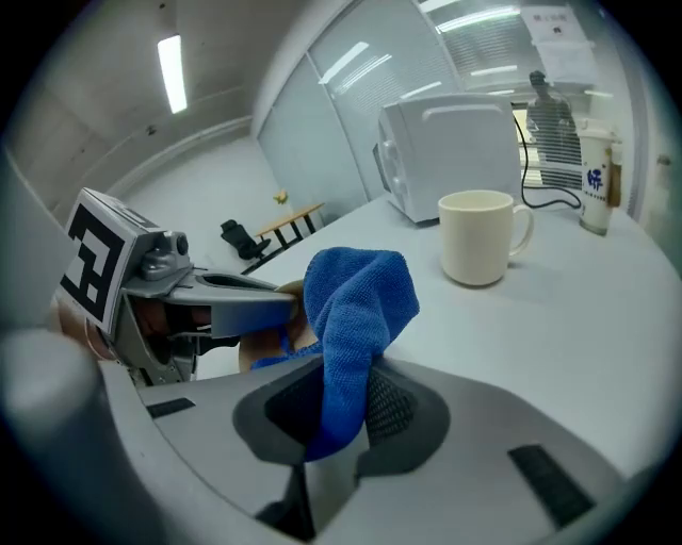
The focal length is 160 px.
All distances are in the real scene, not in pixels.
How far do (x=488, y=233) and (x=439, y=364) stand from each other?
0.403 ft

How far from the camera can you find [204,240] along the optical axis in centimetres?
244.8

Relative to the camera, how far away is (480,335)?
0.116 metres

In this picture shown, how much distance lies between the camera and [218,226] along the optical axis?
254.3 centimetres

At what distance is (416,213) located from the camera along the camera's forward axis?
0.978 ft

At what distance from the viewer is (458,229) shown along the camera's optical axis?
13.5 cm

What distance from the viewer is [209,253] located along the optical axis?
256.5 cm

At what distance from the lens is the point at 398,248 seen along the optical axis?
0.971 feet

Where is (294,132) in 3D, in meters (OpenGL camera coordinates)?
(-0.662, 1.842, -1.645)

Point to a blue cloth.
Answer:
[357,304]

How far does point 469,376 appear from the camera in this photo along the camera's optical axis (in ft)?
0.313

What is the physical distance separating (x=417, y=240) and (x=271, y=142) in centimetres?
311.7

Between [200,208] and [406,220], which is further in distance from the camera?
[200,208]

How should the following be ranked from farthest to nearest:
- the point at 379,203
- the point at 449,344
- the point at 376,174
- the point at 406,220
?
the point at 376,174, the point at 379,203, the point at 406,220, the point at 449,344

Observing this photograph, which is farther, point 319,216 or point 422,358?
point 319,216

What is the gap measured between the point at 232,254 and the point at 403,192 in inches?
136.96

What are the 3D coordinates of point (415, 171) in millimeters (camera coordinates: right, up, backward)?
(128, 189, -255)

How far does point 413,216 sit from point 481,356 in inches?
11.08
